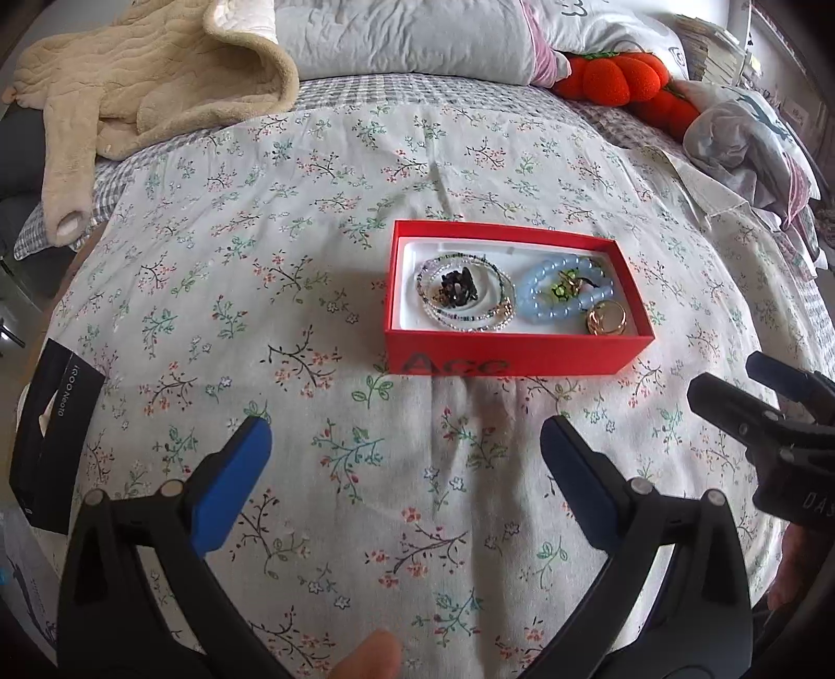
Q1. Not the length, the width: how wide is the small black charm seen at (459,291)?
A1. 0.9 in or so.

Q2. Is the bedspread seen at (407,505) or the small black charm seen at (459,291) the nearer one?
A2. The bedspread is closer to the camera.

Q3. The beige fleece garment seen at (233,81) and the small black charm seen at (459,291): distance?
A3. Just about 26.0 in.

